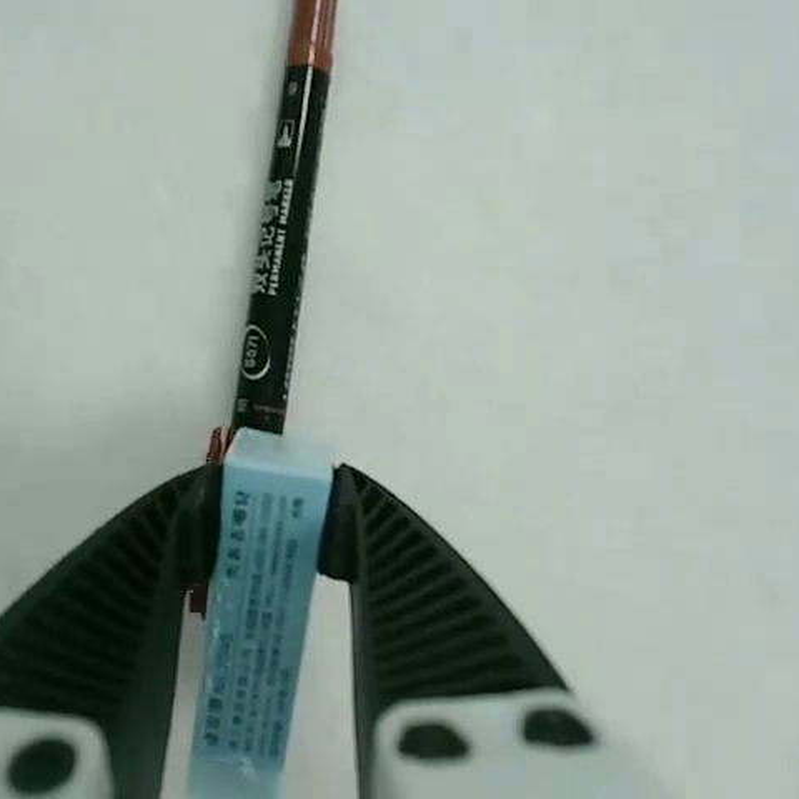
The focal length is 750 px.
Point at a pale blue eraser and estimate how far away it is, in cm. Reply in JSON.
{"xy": [257, 618], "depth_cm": 13.0}
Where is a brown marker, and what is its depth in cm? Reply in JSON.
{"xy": [283, 250], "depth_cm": 16.1}
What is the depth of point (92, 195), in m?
0.173
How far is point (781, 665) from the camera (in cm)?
16.1
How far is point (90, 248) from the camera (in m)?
0.172
